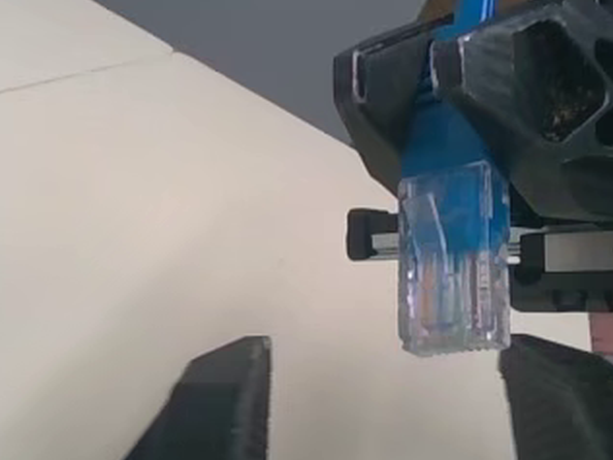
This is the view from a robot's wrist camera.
**Question:** is the spot at (163, 420) more distant from the lens than the spot at (602, 198)
**Answer:** no

**Question:** is the spot at (538, 276) more distant from the lens than the spot at (196, 429)
**Answer:** yes

**Question:** Would you say the spot at (454, 43) lies more than 40 mm from where the camera is?
**Answer:** yes

**Question:** The spot at (458, 243) is how far from the camera?
**Answer:** approx. 97 mm

**Question:** Between the spot at (482, 214) and the spot at (163, 420), what's the distance?
**Answer:** approx. 46 mm

**Question:** How far off is the spot at (454, 43) from the spot at (458, 243)?
**Answer:** approx. 24 mm

